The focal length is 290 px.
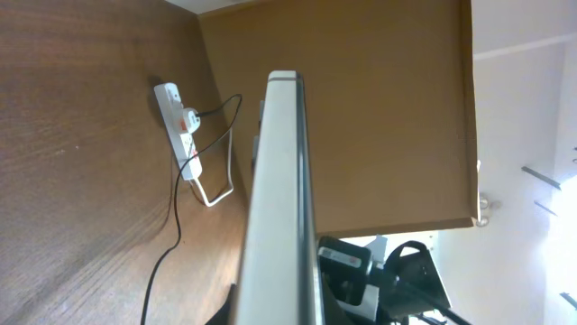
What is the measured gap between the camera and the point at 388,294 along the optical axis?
271 millimetres

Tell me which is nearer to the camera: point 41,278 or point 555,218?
point 41,278

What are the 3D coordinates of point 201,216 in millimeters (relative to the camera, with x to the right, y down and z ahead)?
(-206, 125, 688)

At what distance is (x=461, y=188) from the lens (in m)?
0.96

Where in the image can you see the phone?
(280, 208)

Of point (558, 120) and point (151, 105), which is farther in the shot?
point (558, 120)

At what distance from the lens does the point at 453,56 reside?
34.38 inches

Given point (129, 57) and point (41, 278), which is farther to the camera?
point (129, 57)

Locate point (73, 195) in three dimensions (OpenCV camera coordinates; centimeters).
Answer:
(-26.3, 4.0, 35.4)

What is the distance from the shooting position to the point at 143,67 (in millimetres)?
563

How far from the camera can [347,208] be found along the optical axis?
1032 mm

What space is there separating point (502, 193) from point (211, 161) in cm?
279.9

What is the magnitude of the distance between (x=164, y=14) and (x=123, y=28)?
0.20 meters

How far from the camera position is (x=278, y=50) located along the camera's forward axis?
922 mm

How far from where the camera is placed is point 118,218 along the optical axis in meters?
0.42

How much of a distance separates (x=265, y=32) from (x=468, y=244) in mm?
2880

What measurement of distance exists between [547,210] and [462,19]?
8.834 ft

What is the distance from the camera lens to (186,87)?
0.74 m
